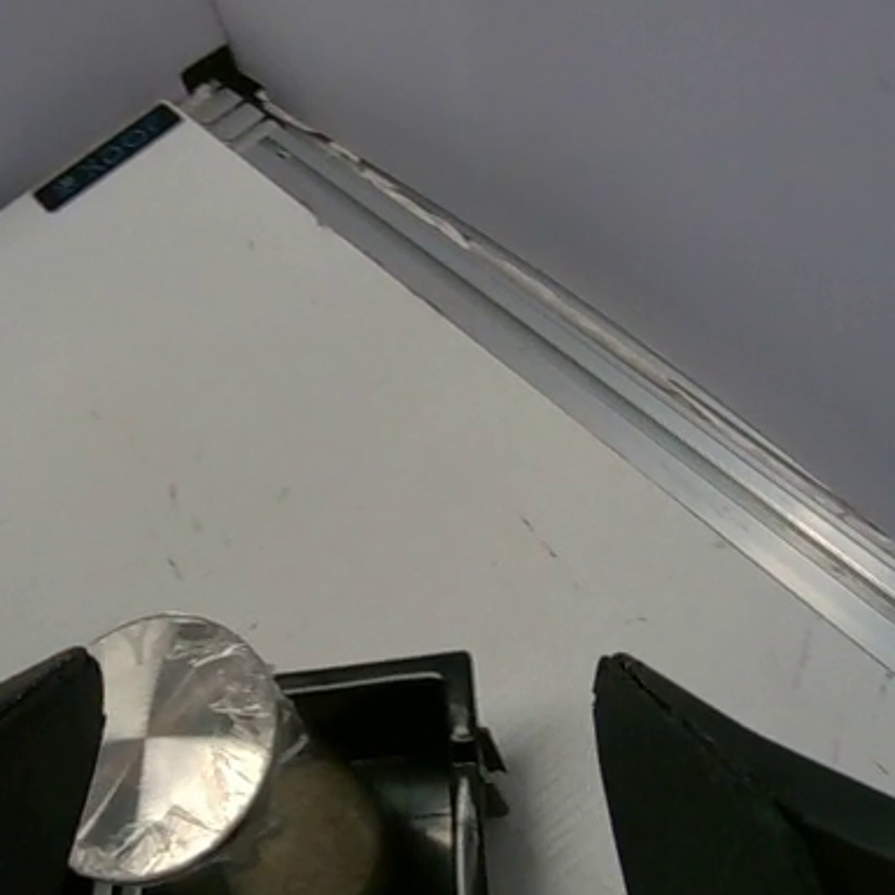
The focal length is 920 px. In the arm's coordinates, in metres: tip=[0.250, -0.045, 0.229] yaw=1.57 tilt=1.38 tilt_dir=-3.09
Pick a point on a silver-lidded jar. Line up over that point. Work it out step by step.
Silver-lidded jar: pixel (215, 798)
Where the gripper would land: (481, 847)
Error right in the picture ~ -0.051 m
Error up in the picture ~ -0.001 m
Picture right, in the arm's axes = (cos(yaw), sin(yaw)) = (cos(1.57), sin(1.57)) = (0.001, 1.000)
Picture up, in the arm's axes = (-sin(yaw), cos(yaw)) = (-1.000, 0.001)
Move = error right * picture right + error up * picture up = -0.051 * (0.001, 1.000) + (-0.001) * (-1.000, 0.001) = (0.001, -0.051) m
New position = tip + move = (0.250, -0.045) + (0.001, -0.051) = (0.251, -0.096) m
Length of the move = sqrt(0.001**2 + (-0.051)**2) = 0.051 m
Lined up before moving (within 0.02 m)? 0.051 >= 0.02, so no
